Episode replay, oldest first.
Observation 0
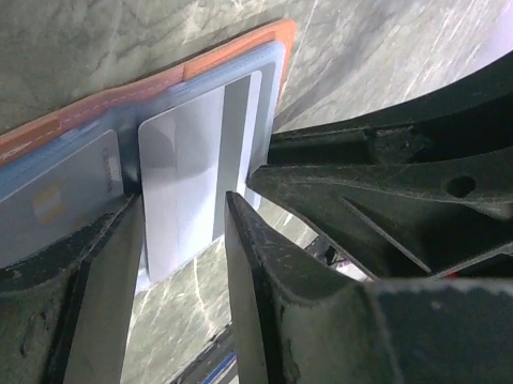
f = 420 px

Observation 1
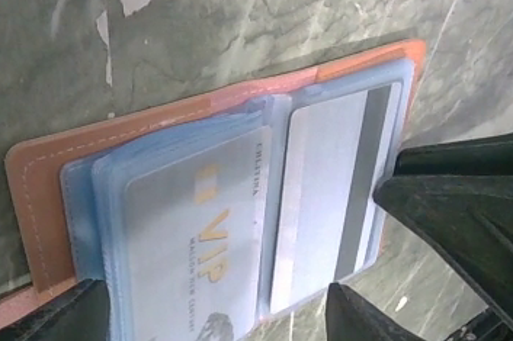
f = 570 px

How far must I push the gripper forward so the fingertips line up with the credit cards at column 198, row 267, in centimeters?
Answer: 2.2
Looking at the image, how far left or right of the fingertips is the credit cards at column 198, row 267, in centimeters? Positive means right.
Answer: -1.4
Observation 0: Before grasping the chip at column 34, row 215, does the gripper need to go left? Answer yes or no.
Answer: Yes
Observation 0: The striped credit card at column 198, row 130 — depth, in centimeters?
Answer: 14.8
